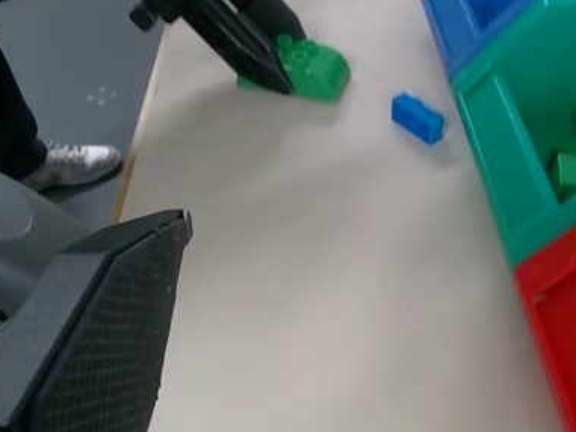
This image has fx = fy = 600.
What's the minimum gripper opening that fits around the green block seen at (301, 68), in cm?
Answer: 4.0 centimeters or so.
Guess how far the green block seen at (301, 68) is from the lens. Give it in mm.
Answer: It's roughly 344 millimeters from the lens.
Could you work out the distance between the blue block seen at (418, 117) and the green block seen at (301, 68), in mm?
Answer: Just about 76 millimeters.
